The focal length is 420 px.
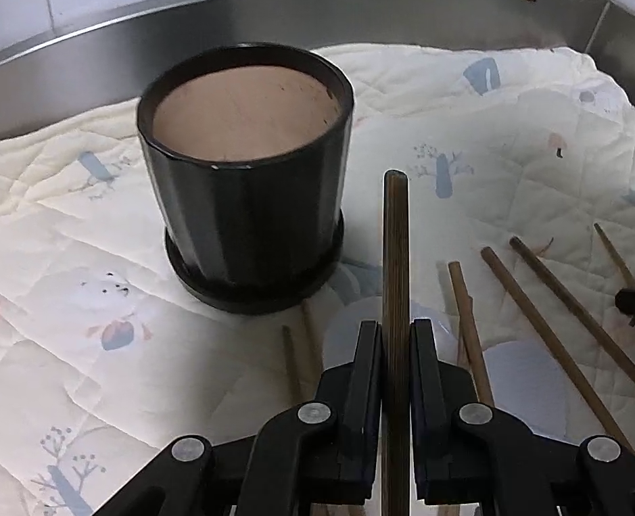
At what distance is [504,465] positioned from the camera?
6.2cm

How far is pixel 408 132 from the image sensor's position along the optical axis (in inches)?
13.12

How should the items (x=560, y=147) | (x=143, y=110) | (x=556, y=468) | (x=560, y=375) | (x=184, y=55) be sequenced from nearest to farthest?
(x=556, y=468) < (x=143, y=110) < (x=560, y=375) < (x=184, y=55) < (x=560, y=147)

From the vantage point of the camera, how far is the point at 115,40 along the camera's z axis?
0.766 ft

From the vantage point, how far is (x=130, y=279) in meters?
0.245

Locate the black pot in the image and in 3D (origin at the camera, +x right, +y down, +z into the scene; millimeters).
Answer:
(247, 186), at (-28, -27, 162)

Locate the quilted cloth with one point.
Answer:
[27,349]

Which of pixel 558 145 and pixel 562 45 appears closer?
pixel 558 145

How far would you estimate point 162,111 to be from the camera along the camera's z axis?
19.2cm

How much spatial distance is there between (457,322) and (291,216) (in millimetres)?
123

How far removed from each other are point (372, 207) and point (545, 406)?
17.3 centimetres

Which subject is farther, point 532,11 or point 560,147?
point 532,11

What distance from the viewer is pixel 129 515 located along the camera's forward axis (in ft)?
0.190

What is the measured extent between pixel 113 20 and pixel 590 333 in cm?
38.3

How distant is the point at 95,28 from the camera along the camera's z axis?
221mm

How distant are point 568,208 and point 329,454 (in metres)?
0.307

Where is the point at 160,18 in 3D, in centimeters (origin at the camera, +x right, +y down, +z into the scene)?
(-11.5, -15.7, 23.7)

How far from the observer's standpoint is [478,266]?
26.1cm

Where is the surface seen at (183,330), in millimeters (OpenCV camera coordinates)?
(-78, 42, 230)
